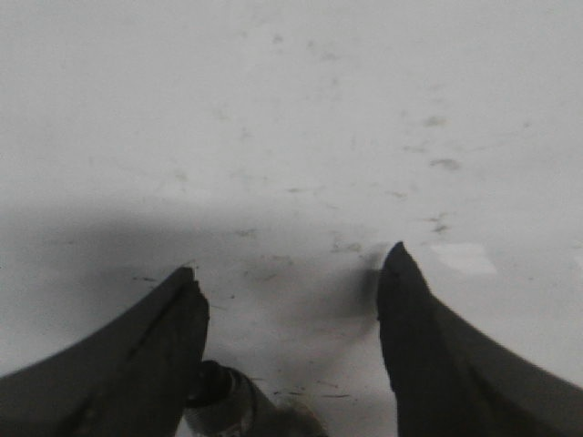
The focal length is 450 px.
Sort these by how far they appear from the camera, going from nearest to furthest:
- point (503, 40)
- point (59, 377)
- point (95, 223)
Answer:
point (59, 377)
point (503, 40)
point (95, 223)

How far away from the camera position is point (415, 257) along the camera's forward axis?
0.397 ft

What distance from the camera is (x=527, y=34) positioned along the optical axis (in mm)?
91

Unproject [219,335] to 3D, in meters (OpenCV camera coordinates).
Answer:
(-0.023, 0.044, 0.143)

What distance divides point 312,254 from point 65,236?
71 mm

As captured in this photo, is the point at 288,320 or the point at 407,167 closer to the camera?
the point at 407,167

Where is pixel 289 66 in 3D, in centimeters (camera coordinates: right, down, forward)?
(-0.1, -2.9, 9.9)

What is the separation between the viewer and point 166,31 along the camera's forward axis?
0.098 meters

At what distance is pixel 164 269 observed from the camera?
5.21 inches

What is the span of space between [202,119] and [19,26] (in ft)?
0.145

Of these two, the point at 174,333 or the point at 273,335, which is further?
the point at 273,335

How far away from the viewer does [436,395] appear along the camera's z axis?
3.27 inches

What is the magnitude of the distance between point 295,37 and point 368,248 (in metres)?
0.058

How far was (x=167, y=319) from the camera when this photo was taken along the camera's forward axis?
0.091 meters

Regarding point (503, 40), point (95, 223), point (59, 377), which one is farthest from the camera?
point (95, 223)

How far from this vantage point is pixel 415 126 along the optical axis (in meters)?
0.103

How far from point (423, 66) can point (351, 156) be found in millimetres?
26

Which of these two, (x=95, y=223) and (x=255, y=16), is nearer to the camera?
(x=255, y=16)

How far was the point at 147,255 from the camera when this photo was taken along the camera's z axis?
0.130 meters

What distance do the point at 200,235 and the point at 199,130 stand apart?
0.031 metres

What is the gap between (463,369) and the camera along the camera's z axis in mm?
73

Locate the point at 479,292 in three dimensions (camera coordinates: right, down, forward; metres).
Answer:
(0.052, 0.026, 0.124)

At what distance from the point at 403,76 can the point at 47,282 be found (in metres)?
0.118
